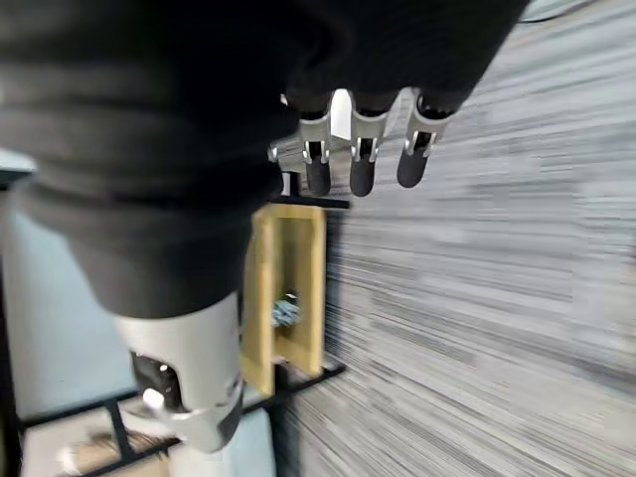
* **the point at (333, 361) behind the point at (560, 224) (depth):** 49.5 centimeters
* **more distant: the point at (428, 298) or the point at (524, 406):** the point at (428, 298)
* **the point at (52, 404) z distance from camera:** 73.3 centimeters
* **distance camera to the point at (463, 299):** 70.7 centimeters
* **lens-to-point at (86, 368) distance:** 77.9 centimeters
